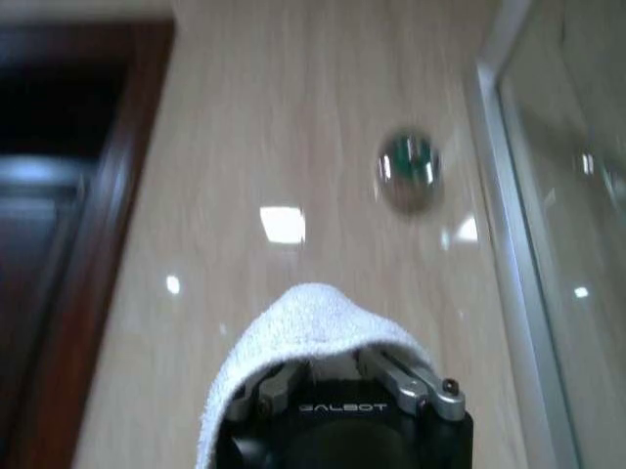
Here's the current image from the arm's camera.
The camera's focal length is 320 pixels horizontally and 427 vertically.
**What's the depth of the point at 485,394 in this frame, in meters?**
about 0.322 m

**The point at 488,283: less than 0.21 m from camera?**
no

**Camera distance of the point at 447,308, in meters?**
about 0.348 m

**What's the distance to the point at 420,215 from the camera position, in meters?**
about 0.381 m

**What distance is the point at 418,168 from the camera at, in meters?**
about 0.374 m

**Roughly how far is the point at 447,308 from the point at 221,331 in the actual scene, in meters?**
about 0.251 m

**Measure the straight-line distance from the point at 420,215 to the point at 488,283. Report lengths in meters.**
about 0.094 m

